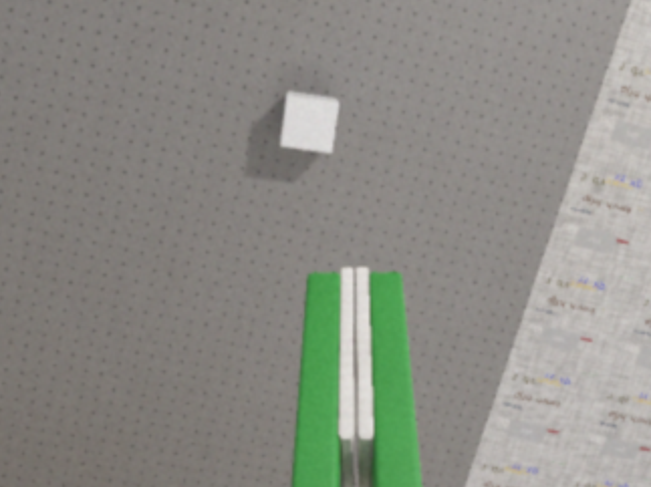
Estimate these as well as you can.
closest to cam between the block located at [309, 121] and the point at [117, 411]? It's the block located at [309, 121].
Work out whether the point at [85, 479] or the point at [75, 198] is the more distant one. It would be the point at [85, 479].
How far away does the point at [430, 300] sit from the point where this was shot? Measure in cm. I'd estimate 48.7 cm.
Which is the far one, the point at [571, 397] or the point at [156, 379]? It's the point at [571, 397].
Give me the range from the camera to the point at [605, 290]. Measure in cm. Approximately 118.9 cm.
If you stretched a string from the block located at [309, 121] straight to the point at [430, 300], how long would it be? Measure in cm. Roughly 18.3 cm in a straight line.
